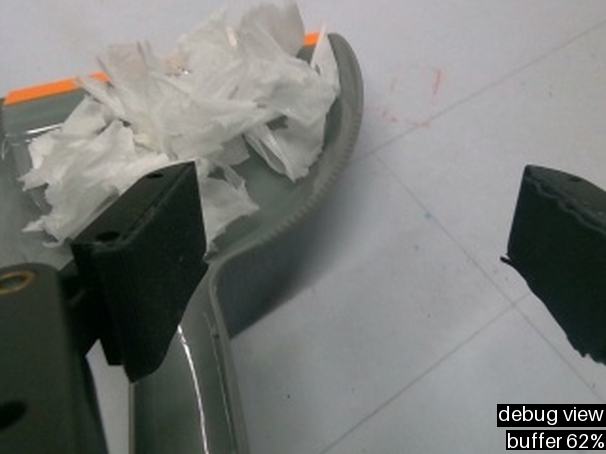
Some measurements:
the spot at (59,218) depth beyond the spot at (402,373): 24 mm.
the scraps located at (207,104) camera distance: 171 mm.
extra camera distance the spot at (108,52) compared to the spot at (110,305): 112 mm.
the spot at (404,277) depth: 162 mm.
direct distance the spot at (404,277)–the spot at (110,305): 116 mm.
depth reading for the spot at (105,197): 165 mm.
